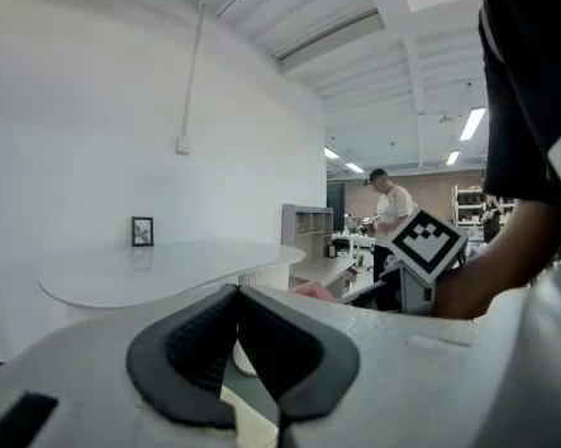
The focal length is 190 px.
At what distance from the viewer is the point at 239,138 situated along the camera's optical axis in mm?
1333

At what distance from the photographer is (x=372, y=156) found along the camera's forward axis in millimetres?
5160

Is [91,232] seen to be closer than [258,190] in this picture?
Yes

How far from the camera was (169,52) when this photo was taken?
0.78 m

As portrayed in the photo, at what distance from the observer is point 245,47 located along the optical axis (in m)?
1.29

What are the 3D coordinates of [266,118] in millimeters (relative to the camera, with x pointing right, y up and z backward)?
(-96, 950, -1562)

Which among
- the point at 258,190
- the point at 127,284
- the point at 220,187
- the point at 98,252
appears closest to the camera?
the point at 127,284

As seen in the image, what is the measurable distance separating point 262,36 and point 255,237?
1.93 meters

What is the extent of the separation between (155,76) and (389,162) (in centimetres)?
648.2

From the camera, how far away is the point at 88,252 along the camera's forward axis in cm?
62.4

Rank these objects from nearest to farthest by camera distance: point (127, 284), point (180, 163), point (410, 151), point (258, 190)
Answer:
point (127, 284), point (180, 163), point (258, 190), point (410, 151)

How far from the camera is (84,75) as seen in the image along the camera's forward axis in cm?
44.5

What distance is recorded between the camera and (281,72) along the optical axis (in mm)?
1710

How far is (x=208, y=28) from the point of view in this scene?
96.4 cm

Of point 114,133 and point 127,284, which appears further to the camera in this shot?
point 114,133

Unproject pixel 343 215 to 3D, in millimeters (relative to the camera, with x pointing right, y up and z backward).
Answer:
(909, 105, -2782)

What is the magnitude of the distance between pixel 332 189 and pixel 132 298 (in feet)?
9.34

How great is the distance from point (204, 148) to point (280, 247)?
804 mm

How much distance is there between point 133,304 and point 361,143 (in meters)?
4.98

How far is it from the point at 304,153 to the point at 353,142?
2782 millimetres

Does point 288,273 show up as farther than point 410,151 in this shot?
No

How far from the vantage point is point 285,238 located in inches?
70.18

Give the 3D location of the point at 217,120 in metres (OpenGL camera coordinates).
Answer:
(-0.422, 0.720, -1.152)
